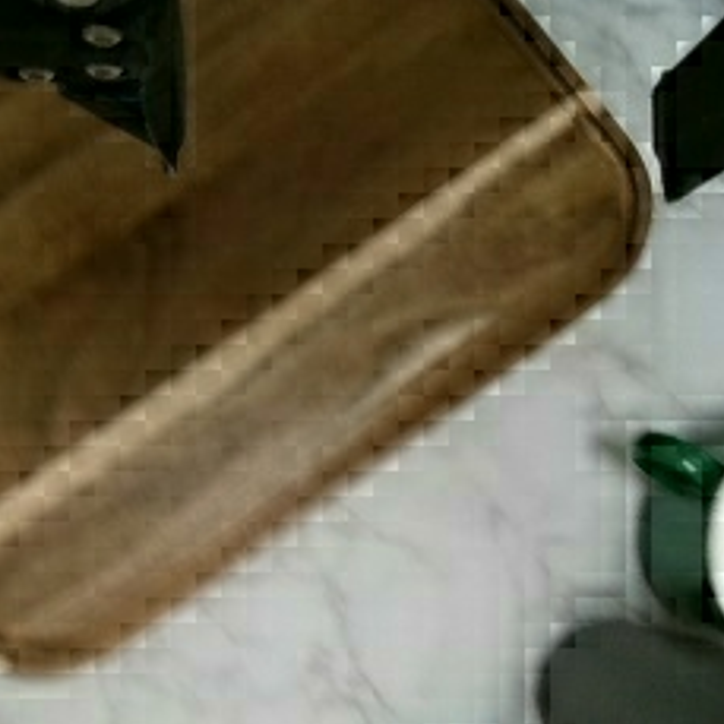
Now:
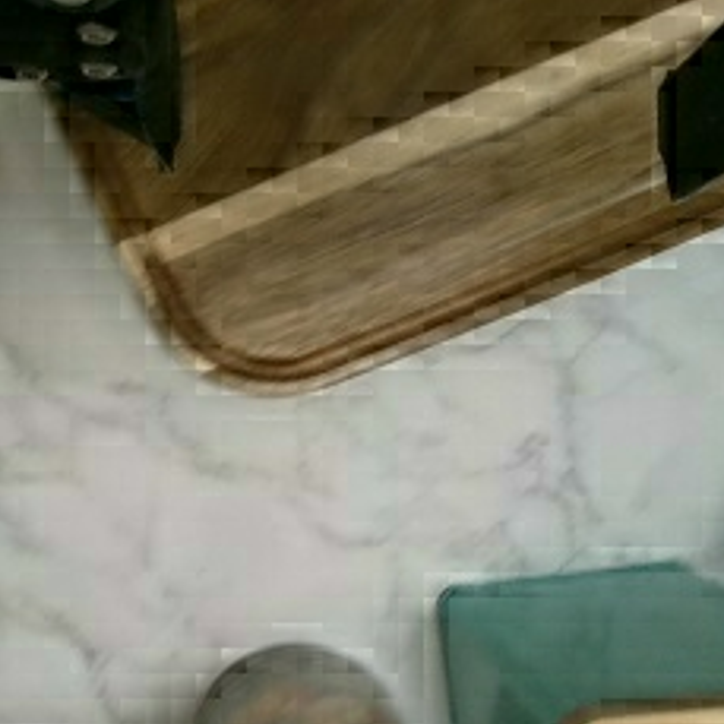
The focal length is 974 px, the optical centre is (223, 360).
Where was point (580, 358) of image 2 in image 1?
[340, 568]
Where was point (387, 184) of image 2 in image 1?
[130, 460]
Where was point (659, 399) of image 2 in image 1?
[420, 590]
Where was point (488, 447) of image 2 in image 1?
[281, 669]
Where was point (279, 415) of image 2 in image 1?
[87, 684]
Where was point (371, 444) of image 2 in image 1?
[176, 691]
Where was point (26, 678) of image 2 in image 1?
out of view
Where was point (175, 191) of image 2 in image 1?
out of view
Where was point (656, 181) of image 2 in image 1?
[359, 406]
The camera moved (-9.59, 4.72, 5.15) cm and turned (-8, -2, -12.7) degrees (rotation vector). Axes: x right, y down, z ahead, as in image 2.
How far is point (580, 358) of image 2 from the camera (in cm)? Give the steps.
Match in image 1: (340, 568)
Lens distortion: small
Corrected for the turn = (340, 568) rotated by (8, 2, 12.7) degrees = (339, 454)
Disparity in x = 339 - 580 = -241 px
Pixels from centre = 339 - 223 = 116 px
Depth = (focal length * move right - pixels from centre * move ahead) / disparity = (974 * (-9.59) - 116 * 5.15) / (-241) = (-9340.66 - 597.4) / (-241) = -9938.06 / (-241) = 41.2 cm
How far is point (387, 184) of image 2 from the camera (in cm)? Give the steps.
Match in image 1: (130, 460)
Lens distortion: small
Corrected for the turn = (130, 460) rotated by (8, 2, 12.7) degrees = (160, 306)
Disparity in x = 160 - 387 = -227 px
Pixels from centre = 160 - 223 = -63 px
Depth = (focal length * move right - pixels from centre * move ahead) / disparity = (974 * (-9.59) - (-63) * 5.15) / (-227) = (-9340.66 - (-324.45)) / (-227) = -9016.21 / (-227) = 39.7 cm
